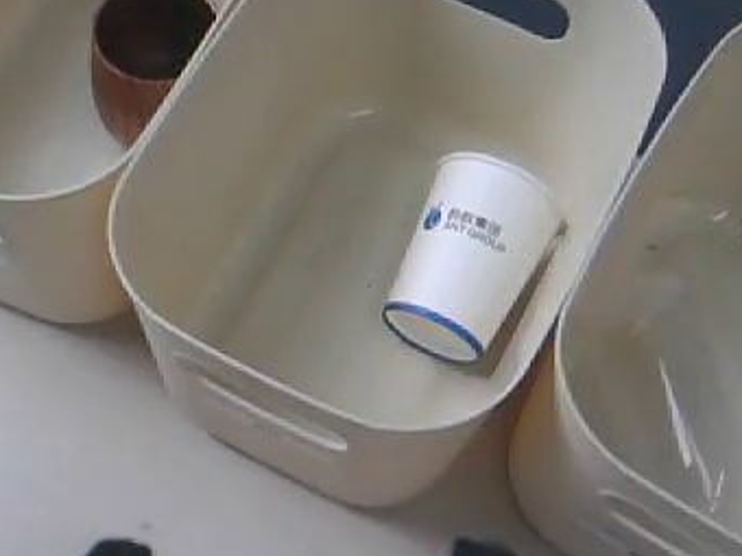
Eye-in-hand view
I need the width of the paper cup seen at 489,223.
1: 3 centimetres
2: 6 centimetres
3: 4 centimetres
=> 2
